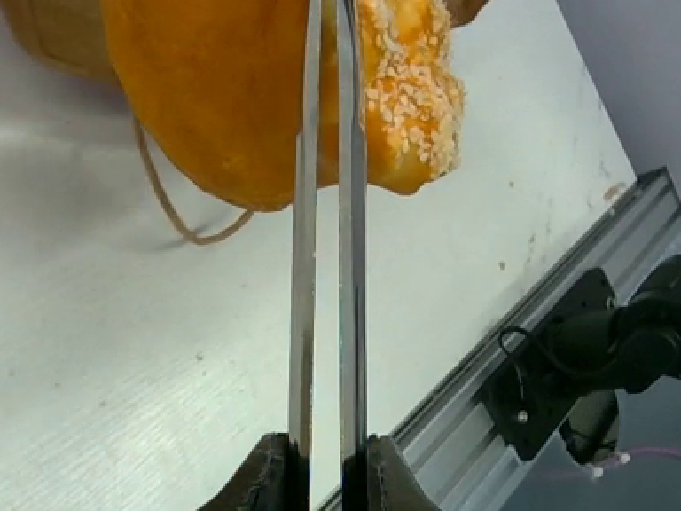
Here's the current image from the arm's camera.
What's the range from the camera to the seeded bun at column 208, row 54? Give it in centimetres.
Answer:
19.8 cm
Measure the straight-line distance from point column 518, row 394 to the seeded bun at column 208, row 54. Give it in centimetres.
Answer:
39.3 cm
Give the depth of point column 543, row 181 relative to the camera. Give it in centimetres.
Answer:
61.1 cm
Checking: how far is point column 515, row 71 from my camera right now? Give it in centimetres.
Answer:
61.7 cm
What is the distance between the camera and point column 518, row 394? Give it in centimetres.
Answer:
51.3 cm
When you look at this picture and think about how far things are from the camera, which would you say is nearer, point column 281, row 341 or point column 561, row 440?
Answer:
point column 281, row 341
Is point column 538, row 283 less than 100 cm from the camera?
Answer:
yes
